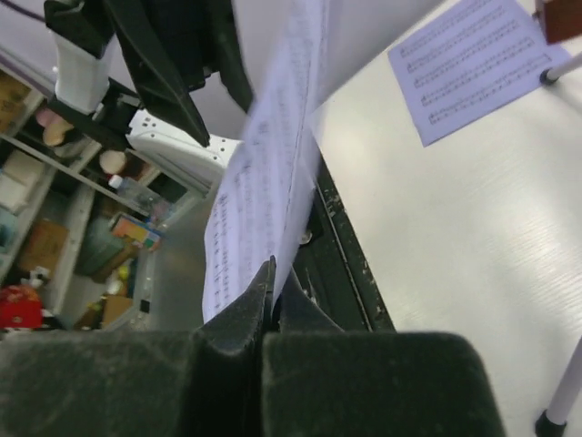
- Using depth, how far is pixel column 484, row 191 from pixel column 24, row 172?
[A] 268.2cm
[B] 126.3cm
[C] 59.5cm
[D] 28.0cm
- [A] 268.2cm
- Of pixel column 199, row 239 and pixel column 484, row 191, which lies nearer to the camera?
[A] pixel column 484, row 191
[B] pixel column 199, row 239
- [A] pixel column 484, row 191
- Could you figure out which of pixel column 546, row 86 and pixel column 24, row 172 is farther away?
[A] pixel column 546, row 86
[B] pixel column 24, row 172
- [B] pixel column 24, row 172
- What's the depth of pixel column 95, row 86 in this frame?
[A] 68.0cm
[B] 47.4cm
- [B] 47.4cm
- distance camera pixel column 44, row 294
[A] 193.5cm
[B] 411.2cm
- [A] 193.5cm
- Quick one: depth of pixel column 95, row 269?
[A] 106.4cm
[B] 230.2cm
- [B] 230.2cm
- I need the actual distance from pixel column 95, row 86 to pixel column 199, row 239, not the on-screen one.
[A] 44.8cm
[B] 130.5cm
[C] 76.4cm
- [A] 44.8cm
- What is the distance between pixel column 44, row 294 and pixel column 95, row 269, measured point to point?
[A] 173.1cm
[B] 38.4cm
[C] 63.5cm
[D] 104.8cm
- [B] 38.4cm
